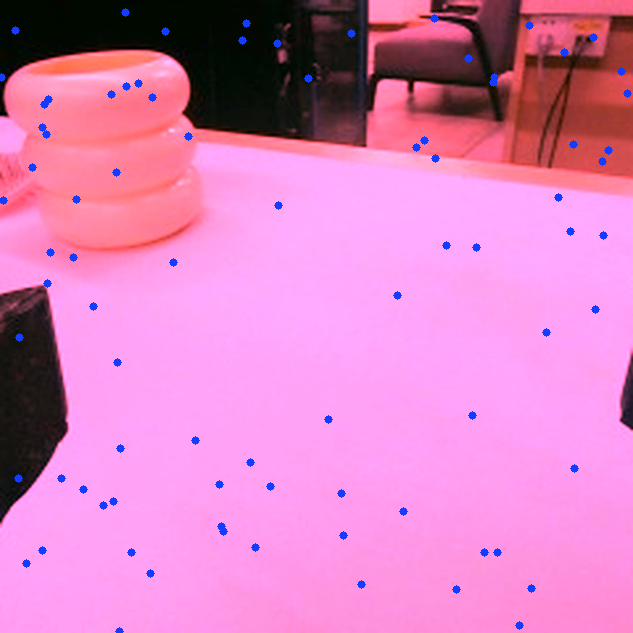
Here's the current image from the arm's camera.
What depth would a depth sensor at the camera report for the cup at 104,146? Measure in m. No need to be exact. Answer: 0.31 m
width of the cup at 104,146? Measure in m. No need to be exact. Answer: 0.10 m
